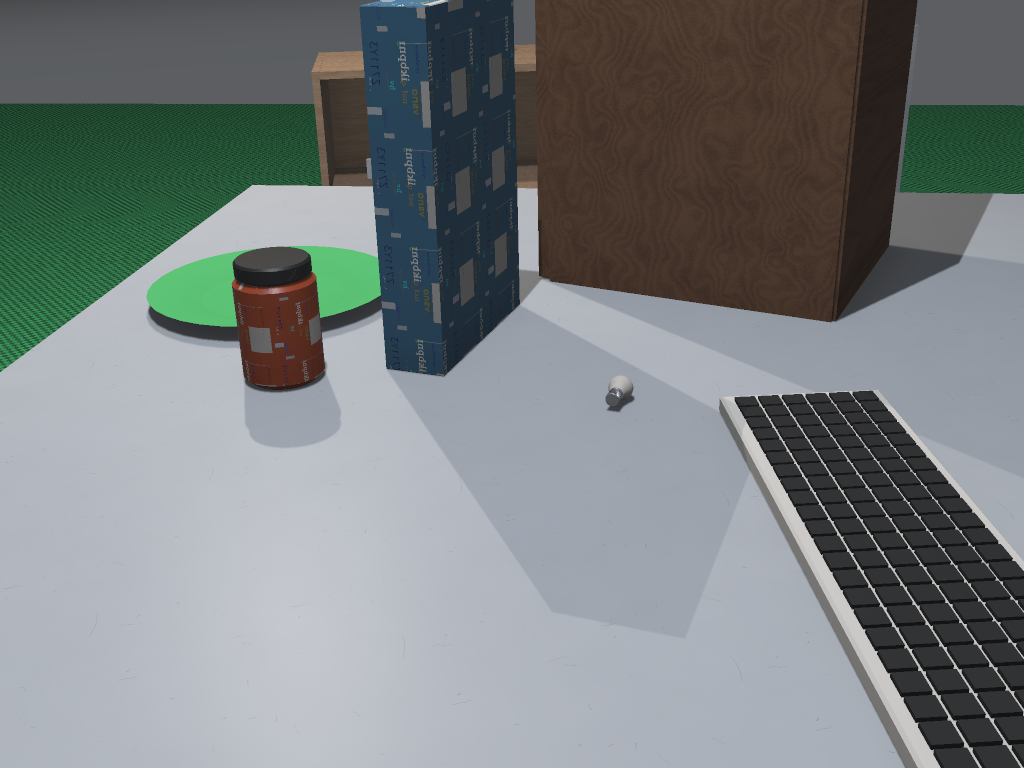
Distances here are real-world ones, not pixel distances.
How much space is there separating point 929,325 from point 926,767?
62.7 centimetres

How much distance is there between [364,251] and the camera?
1.332 m

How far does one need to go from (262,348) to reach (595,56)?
43.2 cm

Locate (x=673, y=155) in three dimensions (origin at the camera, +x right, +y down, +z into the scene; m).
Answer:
(0.156, -0.221, 1.102)

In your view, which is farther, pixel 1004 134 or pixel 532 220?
pixel 1004 134

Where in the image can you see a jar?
(278,317)

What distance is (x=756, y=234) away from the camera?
1093 millimetres

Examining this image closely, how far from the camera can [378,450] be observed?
87.1 cm

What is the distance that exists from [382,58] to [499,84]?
6.33 inches

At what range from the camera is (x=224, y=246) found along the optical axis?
4.472 ft

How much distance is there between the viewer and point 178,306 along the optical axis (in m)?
1.140

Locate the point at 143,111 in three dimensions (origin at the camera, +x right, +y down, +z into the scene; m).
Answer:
(-1.763, -1.304, 5.455)

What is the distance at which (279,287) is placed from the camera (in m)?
0.939

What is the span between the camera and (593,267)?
118.9cm

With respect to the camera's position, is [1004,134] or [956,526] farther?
[1004,134]

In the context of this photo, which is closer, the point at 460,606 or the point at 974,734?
the point at 974,734

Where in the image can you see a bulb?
[619,390]

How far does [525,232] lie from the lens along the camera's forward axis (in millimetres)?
1387

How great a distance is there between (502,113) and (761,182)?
0.252 metres
